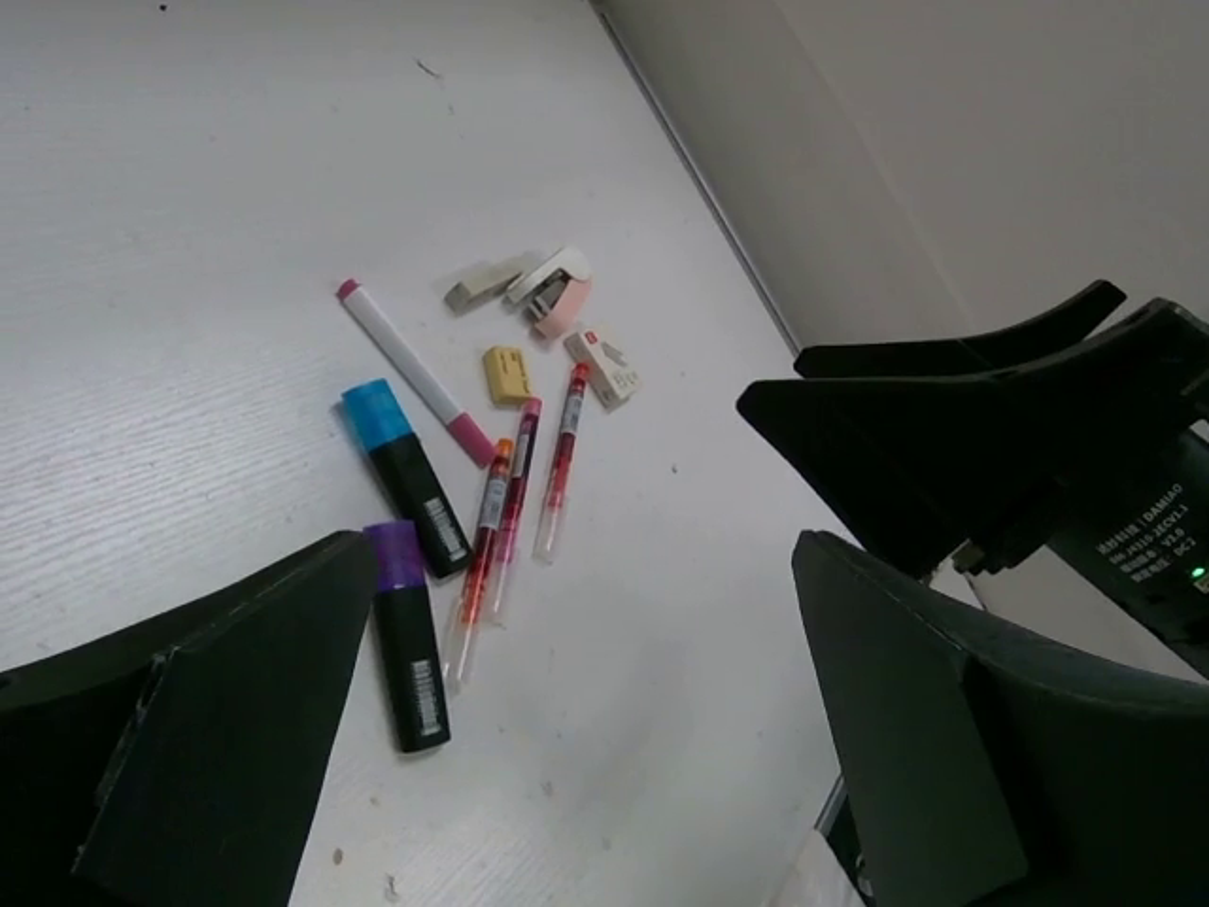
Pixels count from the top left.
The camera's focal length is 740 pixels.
> If the purple cap seen at (397, 543) is the target, which direction of camera turn would worsen the aim, left or right?
right
> Would panning the wrist camera slightly left bring the purple cap seen at (397, 543) nearer the image centre?
yes
